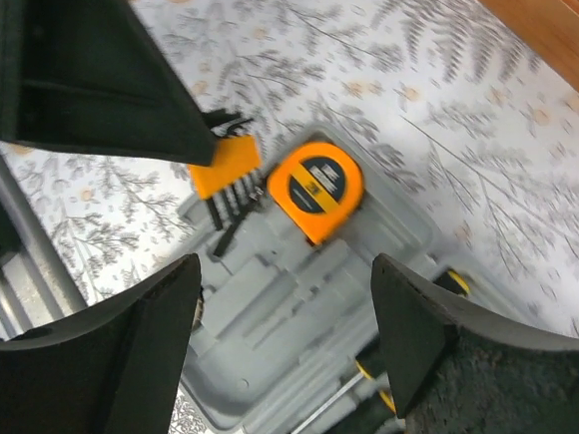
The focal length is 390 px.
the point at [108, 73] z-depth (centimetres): 15
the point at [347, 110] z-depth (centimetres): 30
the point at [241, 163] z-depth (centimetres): 19
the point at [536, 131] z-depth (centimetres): 27
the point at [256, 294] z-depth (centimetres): 27
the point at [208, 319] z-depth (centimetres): 28
